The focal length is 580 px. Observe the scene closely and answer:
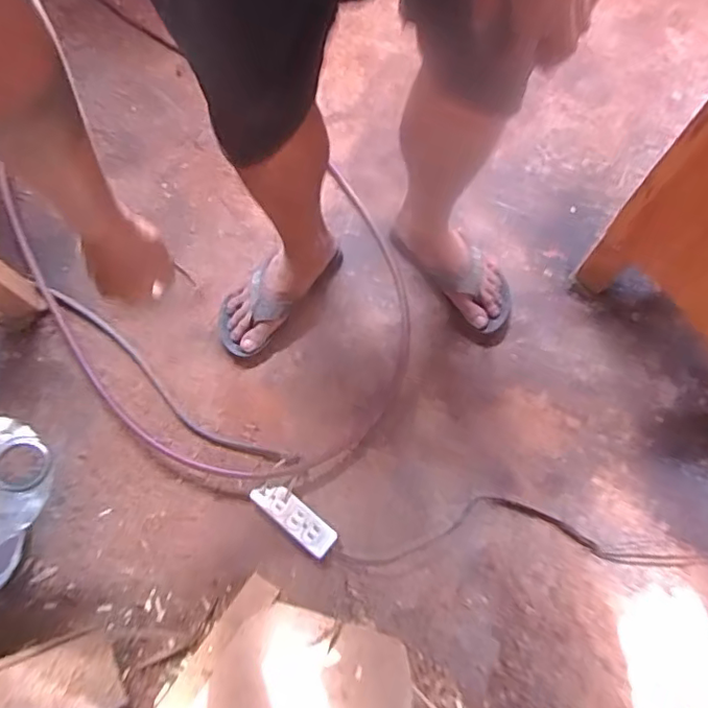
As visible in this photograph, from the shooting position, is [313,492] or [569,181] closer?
[313,492]

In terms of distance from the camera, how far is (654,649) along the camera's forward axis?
0.83 meters

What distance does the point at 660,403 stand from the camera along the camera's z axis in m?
0.93

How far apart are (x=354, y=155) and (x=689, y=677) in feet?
3.29

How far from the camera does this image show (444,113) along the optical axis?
0.69m

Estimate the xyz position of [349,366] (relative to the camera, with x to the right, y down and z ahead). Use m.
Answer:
(-0.008, 0.020, 0.953)

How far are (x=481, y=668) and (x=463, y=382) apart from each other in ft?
1.36

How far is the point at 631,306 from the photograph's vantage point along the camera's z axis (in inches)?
38.92

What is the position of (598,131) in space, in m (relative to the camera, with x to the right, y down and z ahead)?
(0.461, -0.419, 1.099)

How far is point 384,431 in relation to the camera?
36.04 inches

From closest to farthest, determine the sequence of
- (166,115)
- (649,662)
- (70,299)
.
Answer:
(649,662) < (70,299) < (166,115)

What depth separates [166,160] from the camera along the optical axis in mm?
1082

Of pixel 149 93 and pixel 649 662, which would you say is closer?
pixel 649 662

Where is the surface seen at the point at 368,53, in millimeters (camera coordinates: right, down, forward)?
(28, -590, 1149)

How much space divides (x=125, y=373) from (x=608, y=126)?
3.219 ft

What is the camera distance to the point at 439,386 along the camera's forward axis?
37.11 inches

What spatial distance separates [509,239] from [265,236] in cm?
42.6

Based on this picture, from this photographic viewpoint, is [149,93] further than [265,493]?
Yes

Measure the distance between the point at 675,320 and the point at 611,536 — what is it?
1.221 feet

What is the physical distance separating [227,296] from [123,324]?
17.7 cm

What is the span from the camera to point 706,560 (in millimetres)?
857

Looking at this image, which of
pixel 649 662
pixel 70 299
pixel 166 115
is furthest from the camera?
pixel 166 115

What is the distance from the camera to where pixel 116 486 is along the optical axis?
0.90m
